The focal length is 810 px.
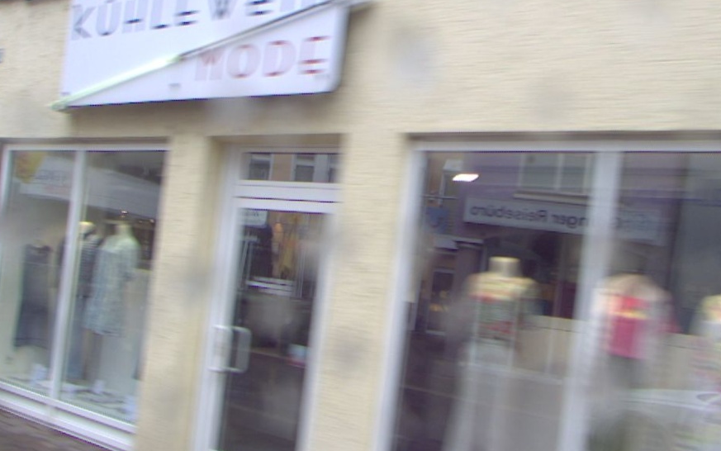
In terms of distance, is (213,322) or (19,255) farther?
(19,255)

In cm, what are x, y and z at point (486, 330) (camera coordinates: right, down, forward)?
(78, 63, 500)

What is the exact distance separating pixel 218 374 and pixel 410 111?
233cm

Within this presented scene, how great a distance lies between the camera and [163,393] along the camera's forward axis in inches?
236

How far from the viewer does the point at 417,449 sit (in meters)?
8.21

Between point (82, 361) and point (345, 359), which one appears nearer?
point (345, 359)

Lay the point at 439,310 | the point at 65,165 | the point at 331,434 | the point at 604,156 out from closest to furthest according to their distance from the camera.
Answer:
the point at 604,156 → the point at 331,434 → the point at 65,165 → the point at 439,310

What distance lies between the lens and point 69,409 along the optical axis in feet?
22.4

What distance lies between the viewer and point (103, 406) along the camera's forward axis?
6.97 m

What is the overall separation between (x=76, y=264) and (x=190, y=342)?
1690 mm

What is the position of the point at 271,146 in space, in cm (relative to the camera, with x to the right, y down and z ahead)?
(-64, -53, 597)

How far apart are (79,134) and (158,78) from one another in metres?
1.24

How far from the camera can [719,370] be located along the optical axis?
13.6 ft

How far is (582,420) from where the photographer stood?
4.09 meters

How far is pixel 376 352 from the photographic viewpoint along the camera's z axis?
4907 mm

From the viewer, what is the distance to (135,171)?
9.15 metres

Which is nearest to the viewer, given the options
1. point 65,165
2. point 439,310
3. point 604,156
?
point 604,156

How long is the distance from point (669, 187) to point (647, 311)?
2.73 feet

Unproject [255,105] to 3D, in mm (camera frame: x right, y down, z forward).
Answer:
(-726, -792, 5797)

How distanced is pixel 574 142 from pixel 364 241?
140 centimetres

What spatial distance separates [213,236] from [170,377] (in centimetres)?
106

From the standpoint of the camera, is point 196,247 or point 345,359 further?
point 196,247

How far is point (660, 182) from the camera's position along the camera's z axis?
498 centimetres
